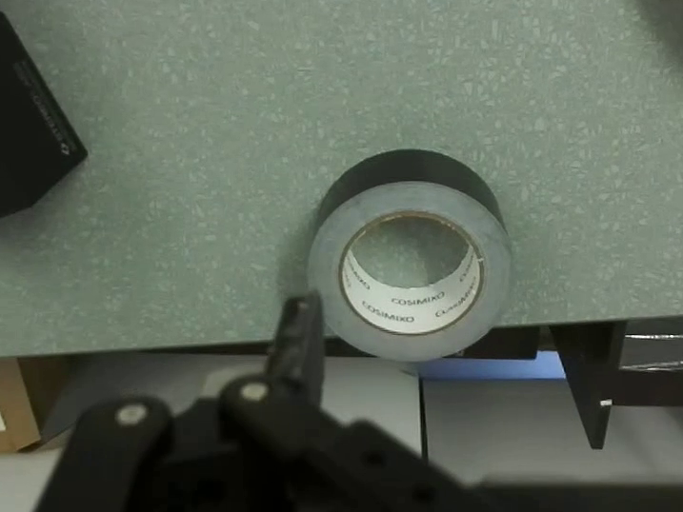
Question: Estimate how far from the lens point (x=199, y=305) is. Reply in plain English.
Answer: The camera is separated from point (x=199, y=305) by 47.4 cm.

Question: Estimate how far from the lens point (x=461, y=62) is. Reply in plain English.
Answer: The camera is separated from point (x=461, y=62) by 38.3 cm.

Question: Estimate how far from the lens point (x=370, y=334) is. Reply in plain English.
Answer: The camera is separated from point (x=370, y=334) by 41.8 cm.

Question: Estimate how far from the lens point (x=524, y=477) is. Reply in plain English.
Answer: The camera is separated from point (x=524, y=477) by 84.3 cm.

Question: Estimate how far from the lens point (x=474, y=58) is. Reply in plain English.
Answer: The camera is separated from point (x=474, y=58) by 38.1 cm.

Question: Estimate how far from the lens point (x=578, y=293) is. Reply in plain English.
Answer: The camera is separated from point (x=578, y=293) by 44.8 cm.

